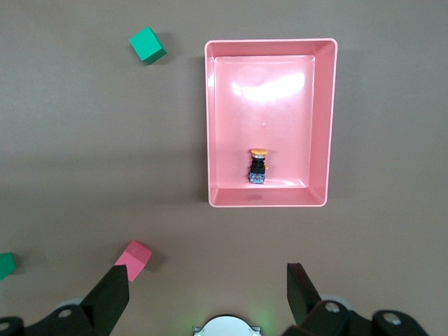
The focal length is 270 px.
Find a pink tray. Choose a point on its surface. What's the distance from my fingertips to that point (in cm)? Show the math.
Where the fingertips would meet: at (207, 267), depth ≈ 16.4 cm
Pink tray: at (211, 127), depth ≈ 56.8 cm
Forward = object depth - fingertip depth = 56.8 - 16.4 = 40.4 cm
Right of the fingertips ≈ -2.0 cm
Down from the fingertips ≈ -14.8 cm
Distance = sqrt(forward^2 + right^2 + down^2) = sqrt(40.4^2 + (-2.0)^2 + (-14.8)^2) = 43.1 cm
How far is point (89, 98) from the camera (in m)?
0.61
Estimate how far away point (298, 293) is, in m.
0.12
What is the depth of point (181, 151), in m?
0.64
